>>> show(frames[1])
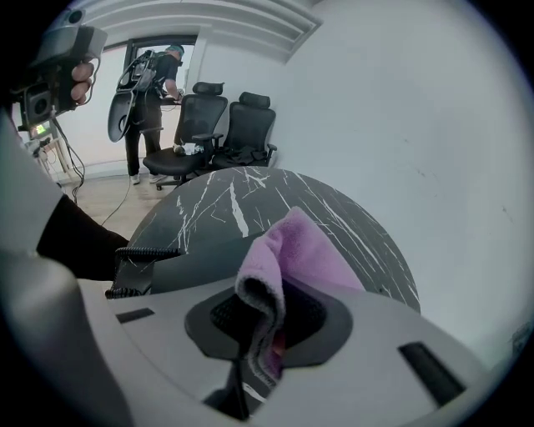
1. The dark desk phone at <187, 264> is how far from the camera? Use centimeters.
12.8 centimeters
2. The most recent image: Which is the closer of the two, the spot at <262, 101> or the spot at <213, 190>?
The spot at <213, 190>
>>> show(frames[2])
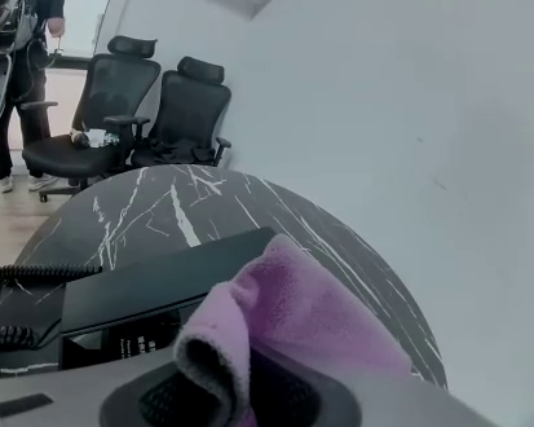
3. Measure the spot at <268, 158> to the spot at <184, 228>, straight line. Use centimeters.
86.8 centimeters
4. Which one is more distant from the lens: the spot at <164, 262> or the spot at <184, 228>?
The spot at <184, 228>
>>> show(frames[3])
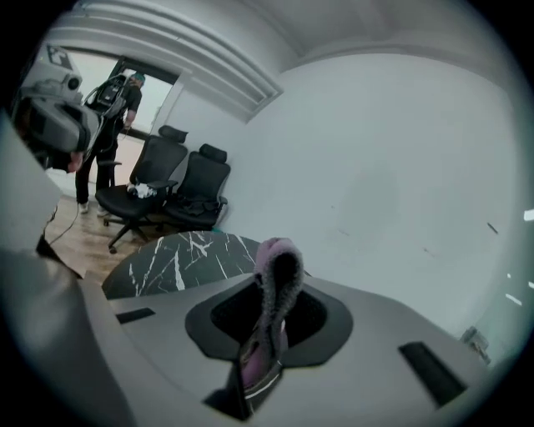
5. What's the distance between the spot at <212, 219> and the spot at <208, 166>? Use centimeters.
63.8 centimeters
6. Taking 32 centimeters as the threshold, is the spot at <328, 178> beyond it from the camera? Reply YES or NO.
YES
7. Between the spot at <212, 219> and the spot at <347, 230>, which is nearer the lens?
The spot at <347, 230>
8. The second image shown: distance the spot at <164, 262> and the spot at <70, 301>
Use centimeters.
8.6 centimeters
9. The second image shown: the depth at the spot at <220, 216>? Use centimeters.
34.5 centimeters
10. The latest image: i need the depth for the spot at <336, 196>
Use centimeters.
62.4 centimeters
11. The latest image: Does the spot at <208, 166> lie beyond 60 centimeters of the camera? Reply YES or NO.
YES
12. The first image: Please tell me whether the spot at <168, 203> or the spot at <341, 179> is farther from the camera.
The spot at <341, 179>
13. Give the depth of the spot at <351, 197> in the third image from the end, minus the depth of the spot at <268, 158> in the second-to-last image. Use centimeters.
-46.7 centimeters
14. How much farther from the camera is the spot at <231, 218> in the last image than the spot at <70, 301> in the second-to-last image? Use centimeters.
118.8 centimeters
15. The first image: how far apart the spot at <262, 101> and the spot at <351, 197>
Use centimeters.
132.4 centimeters
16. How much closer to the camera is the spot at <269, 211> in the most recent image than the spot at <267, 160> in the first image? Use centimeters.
32.1 centimeters
